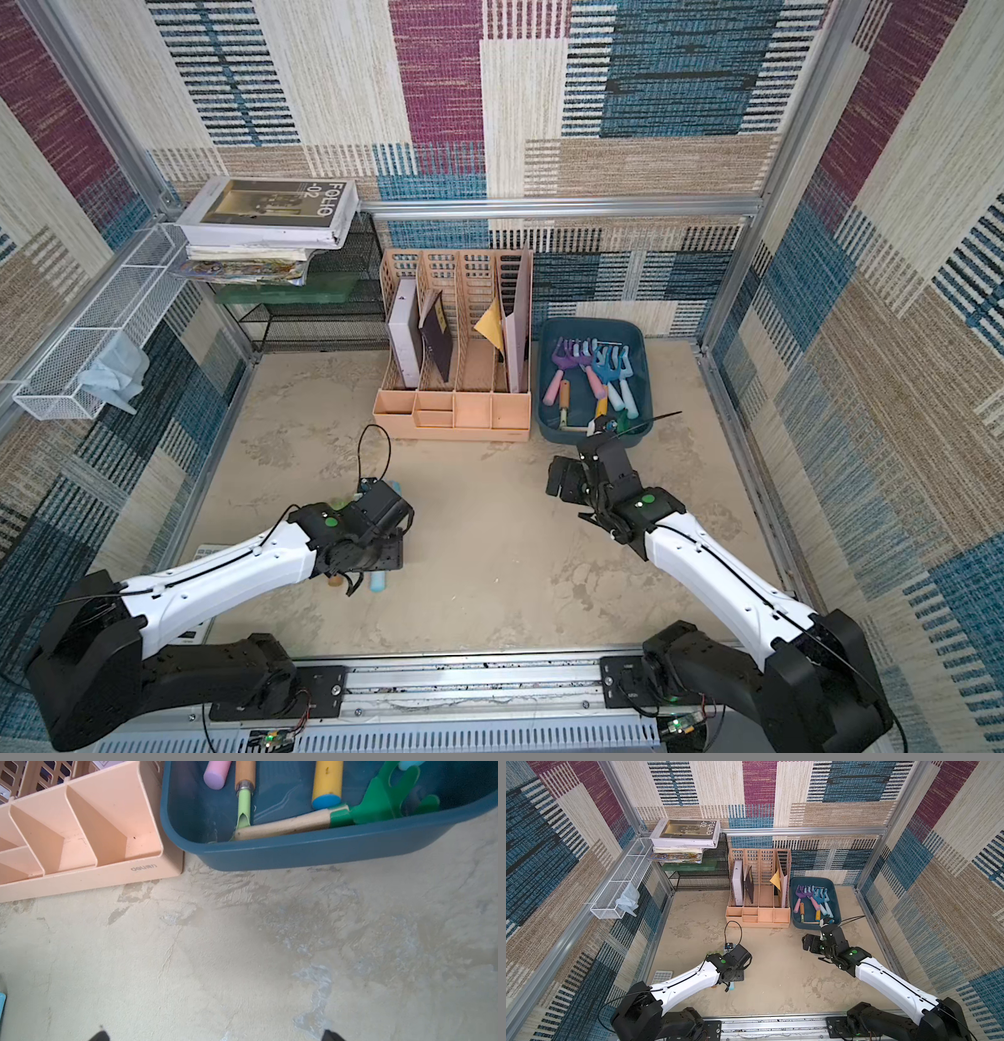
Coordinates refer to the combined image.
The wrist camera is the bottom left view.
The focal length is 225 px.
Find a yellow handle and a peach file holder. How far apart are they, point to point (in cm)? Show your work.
Yellow handle: pixel (327, 766), depth ≈ 20.9 cm
Peach file holder: pixel (72, 879), depth ≈ 27.4 cm
Offset across the image ≈ 29.3 cm
Depth offset = 27.4 - 20.9 = 6.5 cm
Straight-line distance = √(offset across the image² + depth offset²) = √(29.3² + 6.5²) = 30.0 cm
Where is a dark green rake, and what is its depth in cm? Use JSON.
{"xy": [384, 800], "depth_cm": 20.9}
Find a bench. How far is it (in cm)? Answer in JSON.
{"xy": [211, 949], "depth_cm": 23.5}
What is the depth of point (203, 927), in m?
0.244
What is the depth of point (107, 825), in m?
0.266
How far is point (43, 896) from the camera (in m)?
0.338
